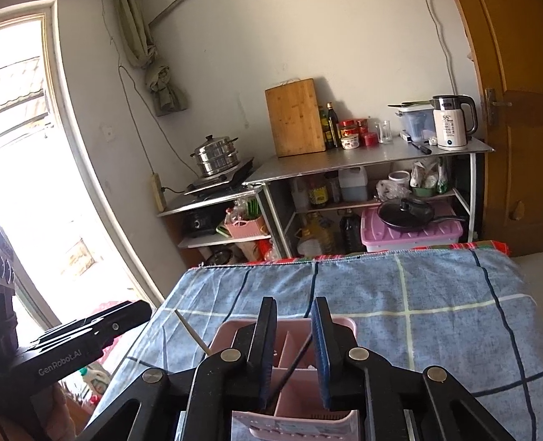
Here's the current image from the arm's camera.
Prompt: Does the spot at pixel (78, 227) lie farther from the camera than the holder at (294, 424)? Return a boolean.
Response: true

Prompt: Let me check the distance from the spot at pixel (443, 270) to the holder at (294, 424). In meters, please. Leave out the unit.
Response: 0.37

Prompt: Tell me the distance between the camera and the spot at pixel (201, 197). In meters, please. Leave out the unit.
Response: 1.41

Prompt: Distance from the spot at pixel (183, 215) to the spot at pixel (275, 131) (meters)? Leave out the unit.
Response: 0.81

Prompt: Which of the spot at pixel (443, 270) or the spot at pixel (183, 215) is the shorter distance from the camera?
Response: spot at pixel (443, 270)

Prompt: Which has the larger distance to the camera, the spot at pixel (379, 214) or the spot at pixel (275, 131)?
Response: spot at pixel (275, 131)

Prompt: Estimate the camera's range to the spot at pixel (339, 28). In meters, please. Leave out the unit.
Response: 1.13

